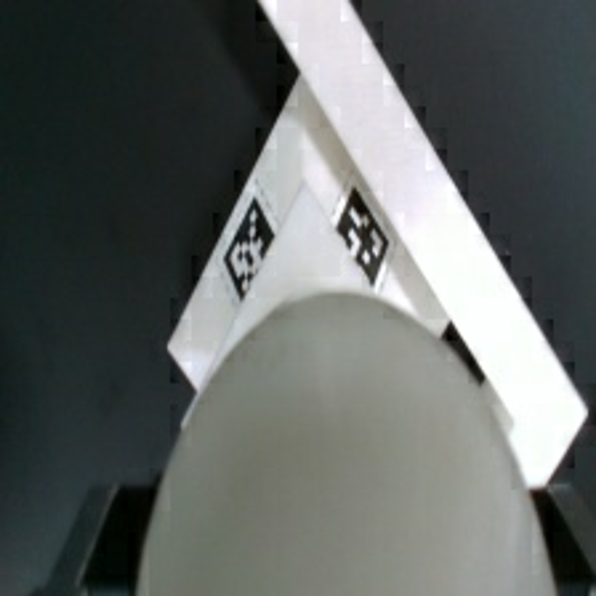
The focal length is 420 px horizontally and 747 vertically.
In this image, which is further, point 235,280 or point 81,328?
point 81,328

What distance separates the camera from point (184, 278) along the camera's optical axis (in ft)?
0.614

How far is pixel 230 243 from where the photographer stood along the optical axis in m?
0.172

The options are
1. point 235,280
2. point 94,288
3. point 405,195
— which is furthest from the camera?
point 94,288

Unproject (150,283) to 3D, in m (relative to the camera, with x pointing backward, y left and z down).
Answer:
(-0.188, 0.068, -0.002)

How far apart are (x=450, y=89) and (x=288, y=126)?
0.219ft

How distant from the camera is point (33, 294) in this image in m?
0.192

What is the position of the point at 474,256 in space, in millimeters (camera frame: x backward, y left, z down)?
(-150, -61, -7)

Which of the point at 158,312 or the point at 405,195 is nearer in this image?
the point at 405,195

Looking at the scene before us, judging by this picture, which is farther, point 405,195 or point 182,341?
point 182,341

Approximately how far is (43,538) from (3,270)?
77 mm

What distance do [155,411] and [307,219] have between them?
0.112 m

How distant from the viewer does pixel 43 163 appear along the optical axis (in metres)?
0.184

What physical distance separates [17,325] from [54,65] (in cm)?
7.0

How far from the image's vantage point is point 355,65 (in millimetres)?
141

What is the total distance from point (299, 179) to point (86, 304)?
104 millimetres

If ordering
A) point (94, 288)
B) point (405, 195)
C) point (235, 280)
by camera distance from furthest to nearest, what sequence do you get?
1. point (94, 288)
2. point (235, 280)
3. point (405, 195)

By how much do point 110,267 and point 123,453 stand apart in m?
0.051

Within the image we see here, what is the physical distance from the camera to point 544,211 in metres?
0.176

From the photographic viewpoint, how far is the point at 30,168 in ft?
0.604

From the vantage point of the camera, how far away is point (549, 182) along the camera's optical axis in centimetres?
17.5

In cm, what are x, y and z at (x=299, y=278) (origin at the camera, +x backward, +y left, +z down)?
(-12.2, 0.1, -0.2)

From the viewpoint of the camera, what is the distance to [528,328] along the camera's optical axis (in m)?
0.154
